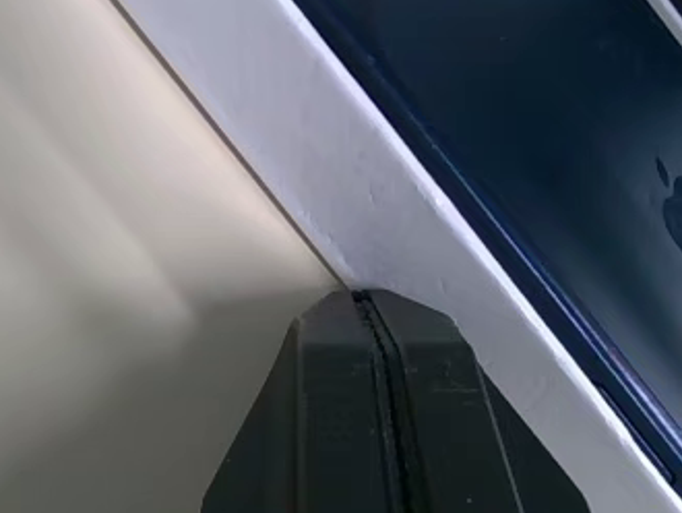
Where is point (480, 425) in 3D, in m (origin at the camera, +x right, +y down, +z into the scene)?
(0.011, 0.014, 0.068)

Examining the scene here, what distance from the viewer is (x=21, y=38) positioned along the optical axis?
92 mm

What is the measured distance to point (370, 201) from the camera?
0.094 meters

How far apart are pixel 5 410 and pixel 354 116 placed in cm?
4.8

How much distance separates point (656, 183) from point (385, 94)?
52 mm

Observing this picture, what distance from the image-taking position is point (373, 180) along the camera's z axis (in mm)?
93

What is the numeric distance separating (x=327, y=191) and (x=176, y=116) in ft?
0.070

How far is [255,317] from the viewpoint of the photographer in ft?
0.321

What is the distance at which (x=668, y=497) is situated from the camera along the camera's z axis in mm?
95

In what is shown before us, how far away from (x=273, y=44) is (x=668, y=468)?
6.7cm

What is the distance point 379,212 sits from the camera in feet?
0.310

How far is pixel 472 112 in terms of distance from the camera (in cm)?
9.9

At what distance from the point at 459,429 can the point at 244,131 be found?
0.048m

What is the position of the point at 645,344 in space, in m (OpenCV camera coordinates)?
(0.037, 0.011, 0.101)

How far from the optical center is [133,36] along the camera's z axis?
0.327 feet

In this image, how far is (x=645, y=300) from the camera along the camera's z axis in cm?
10.5

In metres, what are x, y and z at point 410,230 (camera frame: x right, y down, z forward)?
(0.008, -0.003, 0.094)
